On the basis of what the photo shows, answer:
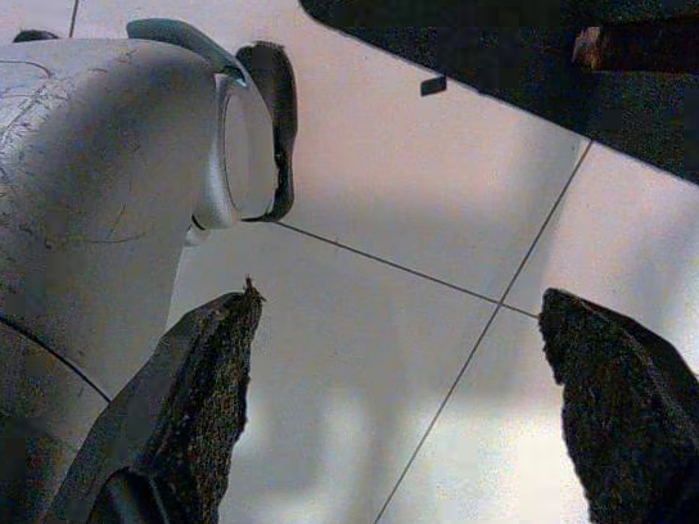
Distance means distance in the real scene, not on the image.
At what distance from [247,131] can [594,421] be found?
25.0 centimetres

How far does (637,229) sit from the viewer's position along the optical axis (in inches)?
25.64

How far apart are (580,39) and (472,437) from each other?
54.8 centimetres

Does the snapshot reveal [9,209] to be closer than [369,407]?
Yes

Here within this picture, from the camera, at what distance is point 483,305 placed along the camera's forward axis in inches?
27.14

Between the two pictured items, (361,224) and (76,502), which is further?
(361,224)

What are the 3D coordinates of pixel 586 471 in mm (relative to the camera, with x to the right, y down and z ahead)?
(42, 37, 92)

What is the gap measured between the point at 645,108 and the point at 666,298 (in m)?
0.251

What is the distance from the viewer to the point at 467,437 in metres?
0.767

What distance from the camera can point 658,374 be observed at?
3.10 inches

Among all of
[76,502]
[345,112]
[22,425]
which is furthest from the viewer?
[345,112]

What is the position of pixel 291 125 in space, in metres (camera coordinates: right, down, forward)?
(-0.063, -0.149, 0.561)

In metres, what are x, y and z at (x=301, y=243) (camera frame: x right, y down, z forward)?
(-0.061, -0.024, 0.659)

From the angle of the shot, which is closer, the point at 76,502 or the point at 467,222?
the point at 76,502

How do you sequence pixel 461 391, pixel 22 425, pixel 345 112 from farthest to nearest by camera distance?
pixel 461 391 > pixel 345 112 > pixel 22 425

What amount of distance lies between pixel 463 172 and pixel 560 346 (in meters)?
0.539

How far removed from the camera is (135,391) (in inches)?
3.01

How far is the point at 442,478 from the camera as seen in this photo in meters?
0.783

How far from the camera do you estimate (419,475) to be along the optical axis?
785 millimetres

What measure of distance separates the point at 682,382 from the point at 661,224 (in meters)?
0.671

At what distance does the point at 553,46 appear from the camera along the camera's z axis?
567 mm

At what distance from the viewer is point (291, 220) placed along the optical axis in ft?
2.076

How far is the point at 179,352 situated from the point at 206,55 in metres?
0.239
